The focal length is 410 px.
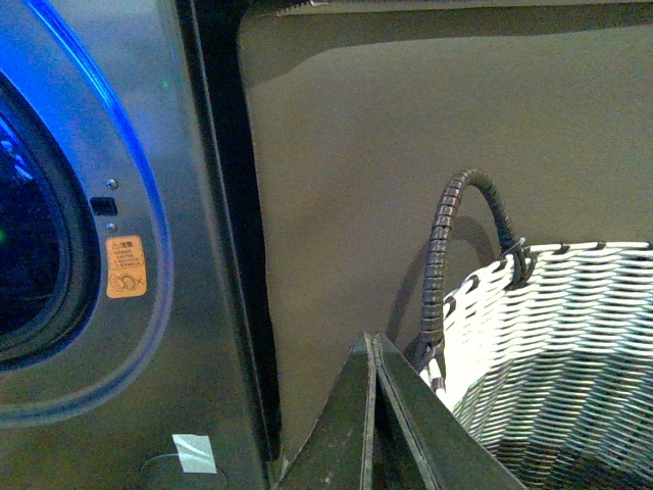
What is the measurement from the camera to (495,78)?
28.0cm

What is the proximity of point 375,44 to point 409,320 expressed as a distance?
0.243 metres

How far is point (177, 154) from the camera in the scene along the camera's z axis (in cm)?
29.7

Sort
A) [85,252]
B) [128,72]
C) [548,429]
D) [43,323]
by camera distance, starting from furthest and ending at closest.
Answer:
[548,429], [43,323], [85,252], [128,72]

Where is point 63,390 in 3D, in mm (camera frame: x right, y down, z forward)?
(-288, 154, 439)

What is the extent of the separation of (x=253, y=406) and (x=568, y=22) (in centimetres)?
43.9

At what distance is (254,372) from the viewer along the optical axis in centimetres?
42.9

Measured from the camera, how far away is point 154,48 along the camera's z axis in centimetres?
25.8

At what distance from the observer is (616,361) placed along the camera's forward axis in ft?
1.315

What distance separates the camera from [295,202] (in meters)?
0.336

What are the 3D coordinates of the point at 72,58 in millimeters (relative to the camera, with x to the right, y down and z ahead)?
(-166, -125, 263)

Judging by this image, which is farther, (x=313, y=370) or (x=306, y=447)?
(x=313, y=370)

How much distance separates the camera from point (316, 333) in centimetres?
40.9

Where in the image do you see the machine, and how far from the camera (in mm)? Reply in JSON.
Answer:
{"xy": [121, 407], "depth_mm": 444}

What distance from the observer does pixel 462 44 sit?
0.886 ft

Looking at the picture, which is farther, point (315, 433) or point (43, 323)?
point (43, 323)

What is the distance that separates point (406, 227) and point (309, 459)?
0.292 meters

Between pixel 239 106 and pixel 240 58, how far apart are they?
0.124 feet

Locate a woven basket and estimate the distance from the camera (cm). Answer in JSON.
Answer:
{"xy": [552, 346], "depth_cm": 39.2}
